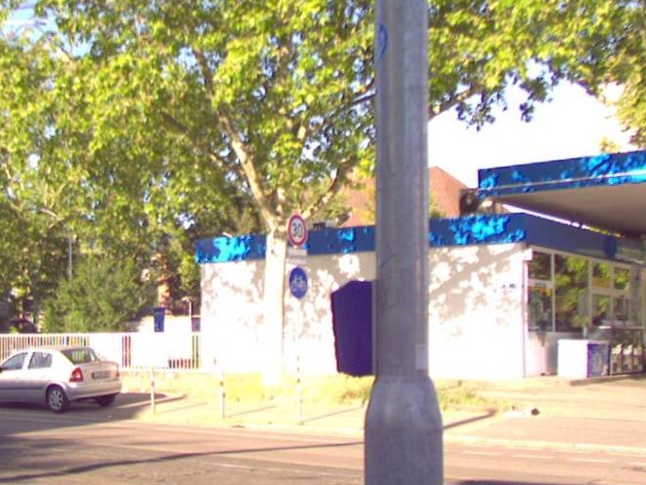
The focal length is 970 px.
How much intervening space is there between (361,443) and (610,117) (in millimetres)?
54428

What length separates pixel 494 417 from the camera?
18129 millimetres

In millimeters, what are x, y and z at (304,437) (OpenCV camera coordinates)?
(-310, 3052, 15638)

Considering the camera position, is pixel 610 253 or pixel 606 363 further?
pixel 610 253

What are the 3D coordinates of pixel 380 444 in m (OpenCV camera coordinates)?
(0.83, 2.92, 14.62)

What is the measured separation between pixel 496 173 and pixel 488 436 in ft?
32.1

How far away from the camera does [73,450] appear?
11.6m

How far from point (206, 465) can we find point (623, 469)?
446cm

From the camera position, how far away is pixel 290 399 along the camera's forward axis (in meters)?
20.8

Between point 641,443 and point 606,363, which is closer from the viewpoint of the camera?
point 641,443

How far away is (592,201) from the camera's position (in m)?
26.2

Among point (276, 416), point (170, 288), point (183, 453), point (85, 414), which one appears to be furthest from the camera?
point (170, 288)

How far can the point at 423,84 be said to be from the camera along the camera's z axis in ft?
6.48

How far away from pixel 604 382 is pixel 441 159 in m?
23.9

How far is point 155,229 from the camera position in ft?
188

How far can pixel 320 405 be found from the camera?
2016 cm

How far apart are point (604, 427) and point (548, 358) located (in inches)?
341

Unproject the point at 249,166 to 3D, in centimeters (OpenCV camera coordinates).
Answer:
(-165, -160, 2140)

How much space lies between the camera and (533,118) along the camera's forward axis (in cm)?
2210

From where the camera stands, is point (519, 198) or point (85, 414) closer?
point (85, 414)

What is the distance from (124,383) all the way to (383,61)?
23.7 metres

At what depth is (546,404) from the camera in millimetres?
19825

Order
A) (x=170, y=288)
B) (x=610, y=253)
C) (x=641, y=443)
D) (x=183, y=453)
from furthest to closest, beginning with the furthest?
(x=170, y=288) → (x=610, y=253) → (x=641, y=443) → (x=183, y=453)
